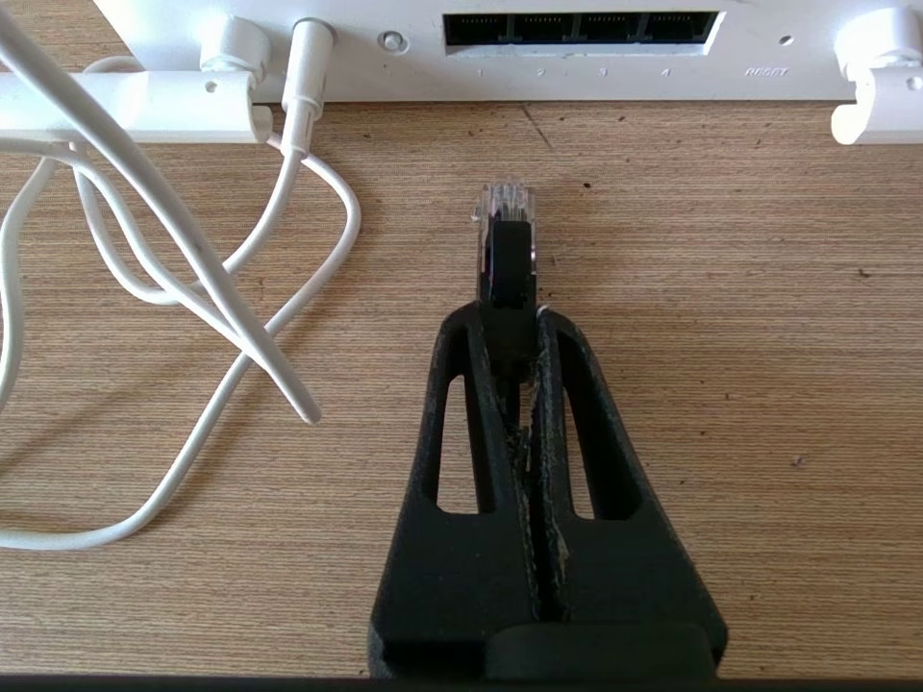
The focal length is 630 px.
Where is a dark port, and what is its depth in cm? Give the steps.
Pixel: (494, 30)
Opposite edges: (445, 30), (712, 27)
Size in the image = √((712 − 445)² + (30 − 27)²) = 267 px
True size ≈ 5.9 cm
Depth = focal length × true size ÷ size in the image = 630 × 5.9 ÷ 267 = 13.9 cm
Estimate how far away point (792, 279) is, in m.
0.14
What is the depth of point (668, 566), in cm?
7.6
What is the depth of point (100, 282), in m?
0.15
